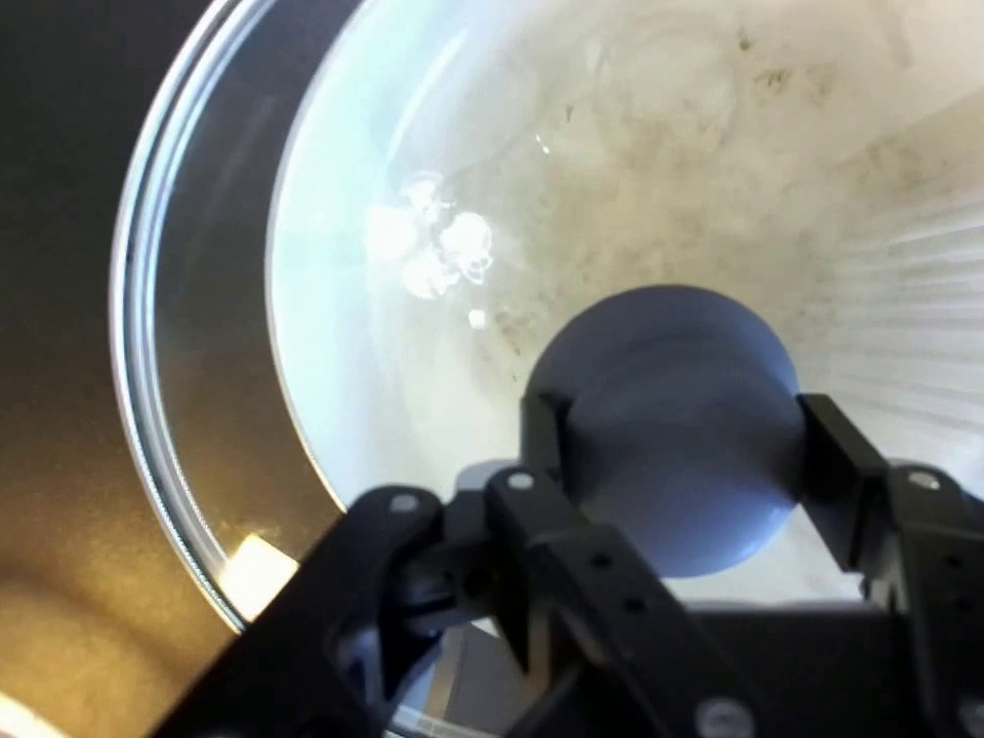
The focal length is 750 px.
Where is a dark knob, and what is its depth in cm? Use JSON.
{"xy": [670, 337], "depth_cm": 15.4}
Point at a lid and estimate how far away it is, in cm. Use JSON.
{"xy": [218, 256], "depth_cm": 30.4}
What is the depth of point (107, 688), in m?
0.410
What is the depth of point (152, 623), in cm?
38.9
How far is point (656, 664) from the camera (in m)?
0.076
